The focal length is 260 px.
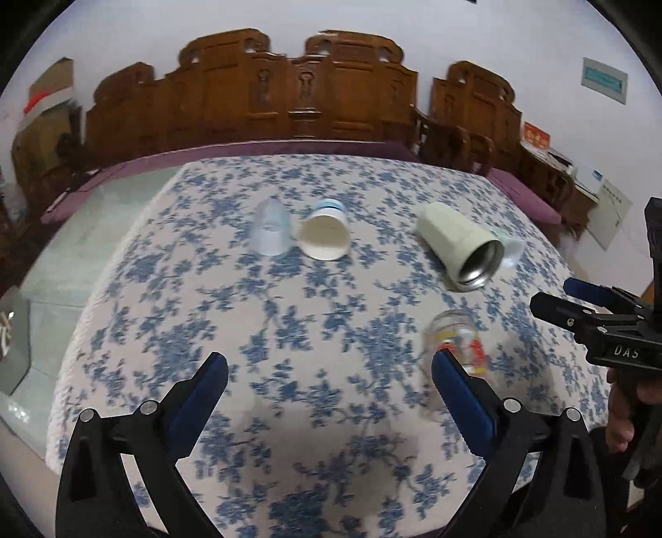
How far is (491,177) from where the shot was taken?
102.2 cm

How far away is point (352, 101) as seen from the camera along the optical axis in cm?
107.8

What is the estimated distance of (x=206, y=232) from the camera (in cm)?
38.6

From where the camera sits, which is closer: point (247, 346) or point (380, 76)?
point (247, 346)

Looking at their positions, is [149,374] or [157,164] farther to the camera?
[157,164]

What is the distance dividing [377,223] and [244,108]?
1.135 metres

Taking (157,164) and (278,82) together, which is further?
(278,82)

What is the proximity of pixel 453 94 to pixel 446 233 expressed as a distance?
135.9 cm

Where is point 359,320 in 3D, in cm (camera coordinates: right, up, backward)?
(3.4, -4.5, -29.1)

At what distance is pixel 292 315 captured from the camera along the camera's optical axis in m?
0.289

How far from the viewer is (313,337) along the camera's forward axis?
10.66 inches

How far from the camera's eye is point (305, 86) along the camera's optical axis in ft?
3.335

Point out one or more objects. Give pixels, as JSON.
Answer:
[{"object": "glass cup", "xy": [457, 346]}]

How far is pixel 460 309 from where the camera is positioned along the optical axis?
12.29 inches

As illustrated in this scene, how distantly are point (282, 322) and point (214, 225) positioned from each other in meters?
0.236

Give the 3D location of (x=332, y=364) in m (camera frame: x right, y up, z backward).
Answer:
(0.002, -0.085, -0.250)

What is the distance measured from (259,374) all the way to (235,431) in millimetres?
64

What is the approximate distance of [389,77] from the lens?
3.293 feet
